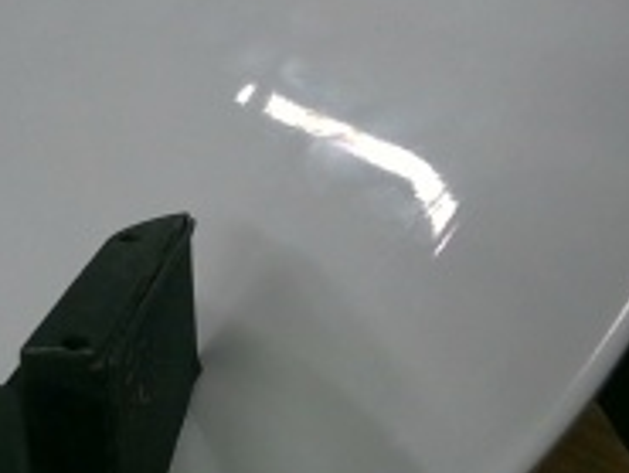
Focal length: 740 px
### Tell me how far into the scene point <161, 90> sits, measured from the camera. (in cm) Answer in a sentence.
The range from the camera to point <161, 90> is 14.0 cm.

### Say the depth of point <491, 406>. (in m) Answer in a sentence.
Point <491, 406> lies at roughly 0.076 m from the camera.

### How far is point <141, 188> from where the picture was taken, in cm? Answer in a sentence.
Point <141, 188> is at a depth of 12.6 cm.

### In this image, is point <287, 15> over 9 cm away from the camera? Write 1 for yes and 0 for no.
1

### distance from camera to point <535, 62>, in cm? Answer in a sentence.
The depth of point <535, 62> is 9.6 cm.

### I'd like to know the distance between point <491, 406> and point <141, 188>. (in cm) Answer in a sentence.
Point <491, 406> and point <141, 188> sit about 7.4 cm from each other.

